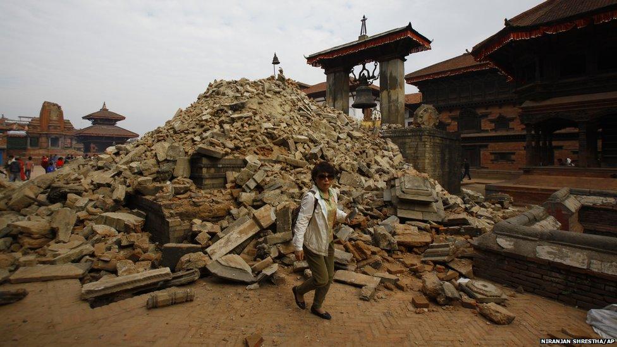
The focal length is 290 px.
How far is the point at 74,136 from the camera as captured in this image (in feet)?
132

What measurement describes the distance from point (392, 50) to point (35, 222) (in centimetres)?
1583

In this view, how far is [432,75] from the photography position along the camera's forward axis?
25.1 meters

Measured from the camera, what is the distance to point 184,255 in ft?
16.0

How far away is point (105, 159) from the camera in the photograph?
8.95 meters

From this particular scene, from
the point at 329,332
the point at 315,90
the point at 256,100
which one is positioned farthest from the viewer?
the point at 315,90

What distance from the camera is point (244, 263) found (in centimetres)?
466

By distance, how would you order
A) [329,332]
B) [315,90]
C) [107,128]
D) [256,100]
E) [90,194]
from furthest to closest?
[107,128]
[315,90]
[256,100]
[90,194]
[329,332]

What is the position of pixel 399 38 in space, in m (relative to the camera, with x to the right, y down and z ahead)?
(4.54, -6.77, 14.38)

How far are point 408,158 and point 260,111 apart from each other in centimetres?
683

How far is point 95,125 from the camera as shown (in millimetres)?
41750

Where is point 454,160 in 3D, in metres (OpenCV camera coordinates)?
(7.30, -0.66, 14.33)

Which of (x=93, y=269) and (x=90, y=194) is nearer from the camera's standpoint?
(x=93, y=269)

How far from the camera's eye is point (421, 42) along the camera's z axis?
14797 mm

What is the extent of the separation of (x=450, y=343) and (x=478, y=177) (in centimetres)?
2397

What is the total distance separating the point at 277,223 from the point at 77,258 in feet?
11.8

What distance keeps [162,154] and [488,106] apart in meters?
25.6

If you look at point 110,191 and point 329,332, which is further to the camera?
point 110,191

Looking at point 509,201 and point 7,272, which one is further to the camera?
point 509,201

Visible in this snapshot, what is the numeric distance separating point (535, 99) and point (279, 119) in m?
11.0

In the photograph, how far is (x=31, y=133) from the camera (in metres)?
35.7

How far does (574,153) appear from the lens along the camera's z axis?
20625mm

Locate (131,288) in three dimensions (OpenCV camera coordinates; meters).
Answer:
(-2.51, 1.64, 4.08)
